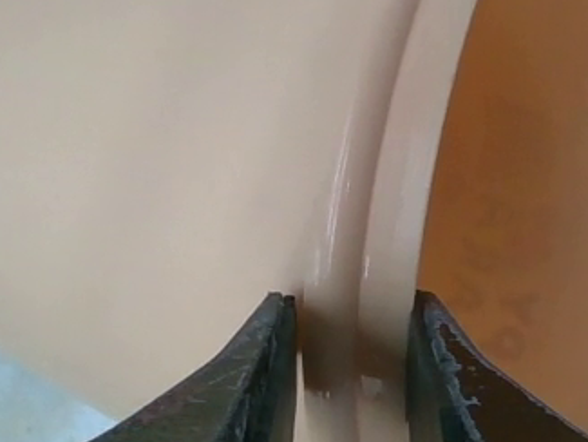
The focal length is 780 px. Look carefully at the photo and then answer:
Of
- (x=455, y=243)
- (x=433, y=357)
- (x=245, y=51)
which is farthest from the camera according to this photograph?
(x=455, y=243)

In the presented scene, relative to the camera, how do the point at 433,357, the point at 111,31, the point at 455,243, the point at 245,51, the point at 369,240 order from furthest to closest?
1. the point at 455,243
2. the point at 111,31
3. the point at 245,51
4. the point at 369,240
5. the point at 433,357

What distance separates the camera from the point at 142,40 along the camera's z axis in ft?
0.576

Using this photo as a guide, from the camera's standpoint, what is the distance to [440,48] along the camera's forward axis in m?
0.128

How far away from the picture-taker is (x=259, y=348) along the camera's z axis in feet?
0.366

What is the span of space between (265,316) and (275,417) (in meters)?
0.033

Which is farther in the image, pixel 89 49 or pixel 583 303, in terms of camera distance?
pixel 583 303

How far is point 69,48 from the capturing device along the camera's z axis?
0.190 m

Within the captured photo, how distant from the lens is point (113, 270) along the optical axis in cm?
17.7

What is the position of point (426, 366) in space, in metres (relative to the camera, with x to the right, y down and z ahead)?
(0.018, 0.020, 0.107)

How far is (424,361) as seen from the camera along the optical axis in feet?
0.361

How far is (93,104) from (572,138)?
160mm

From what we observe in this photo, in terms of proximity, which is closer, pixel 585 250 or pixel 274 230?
pixel 274 230

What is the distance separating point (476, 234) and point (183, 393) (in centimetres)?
17.7

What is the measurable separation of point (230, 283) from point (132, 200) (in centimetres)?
3.3

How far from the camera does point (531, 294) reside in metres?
0.259

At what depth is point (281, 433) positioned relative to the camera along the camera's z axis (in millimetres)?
97

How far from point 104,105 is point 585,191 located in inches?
6.53

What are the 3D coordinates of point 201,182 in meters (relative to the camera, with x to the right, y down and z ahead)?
(-0.018, -0.008, 0.157)

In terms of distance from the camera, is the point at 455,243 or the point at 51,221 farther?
the point at 455,243

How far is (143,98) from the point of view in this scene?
17.1 cm

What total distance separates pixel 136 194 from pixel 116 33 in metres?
0.039

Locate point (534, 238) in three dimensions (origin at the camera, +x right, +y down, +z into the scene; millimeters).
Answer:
(82, 6, 260)
